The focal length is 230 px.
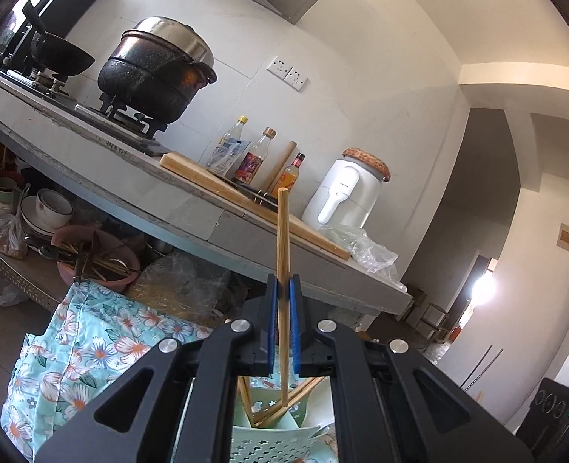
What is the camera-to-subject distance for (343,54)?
852mm

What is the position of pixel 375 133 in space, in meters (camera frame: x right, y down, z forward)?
(0.466, -0.495, 1.040)

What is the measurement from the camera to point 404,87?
1023mm

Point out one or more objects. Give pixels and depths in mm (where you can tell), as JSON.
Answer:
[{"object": "pale green utensil holder", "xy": [272, 445]}, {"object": "wooden chopstick", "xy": [283, 230], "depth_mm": 118}]

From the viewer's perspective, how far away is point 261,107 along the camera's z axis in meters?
0.82

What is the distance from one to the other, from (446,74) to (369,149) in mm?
1085

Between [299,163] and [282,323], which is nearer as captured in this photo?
[282,323]

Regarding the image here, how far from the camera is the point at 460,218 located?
377.1cm

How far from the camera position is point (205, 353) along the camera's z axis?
6.4 centimetres

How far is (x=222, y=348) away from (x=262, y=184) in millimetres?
878

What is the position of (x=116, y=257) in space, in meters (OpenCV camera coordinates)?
(-0.491, 0.080, 0.549)

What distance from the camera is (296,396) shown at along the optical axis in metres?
0.22

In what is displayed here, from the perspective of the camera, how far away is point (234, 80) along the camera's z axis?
0.75m

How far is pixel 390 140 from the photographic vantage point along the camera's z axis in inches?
42.78

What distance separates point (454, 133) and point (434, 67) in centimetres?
51.5

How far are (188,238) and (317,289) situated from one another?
0.862 ft

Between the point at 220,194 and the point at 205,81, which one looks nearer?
the point at 220,194

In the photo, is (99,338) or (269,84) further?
(269,84)
